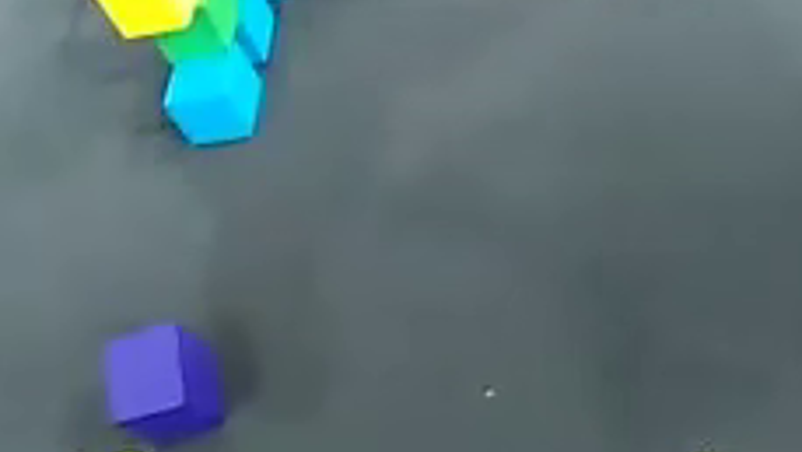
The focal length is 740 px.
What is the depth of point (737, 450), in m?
0.208
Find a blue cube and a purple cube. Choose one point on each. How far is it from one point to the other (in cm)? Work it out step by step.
Blue cube: pixel (211, 99), depth ≈ 29.3 cm
Purple cube: pixel (162, 380), depth ≈ 23.0 cm
Gap across the image ≈ 10.1 cm
Depth gap = 29.3 - 23.0 = 6.3 cm
Straight-line distance = √(gap across the image² + depth gap²) = √(10.1² + 6.3²) = 11.9 cm
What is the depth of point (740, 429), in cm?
21.1
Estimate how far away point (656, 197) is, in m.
0.259
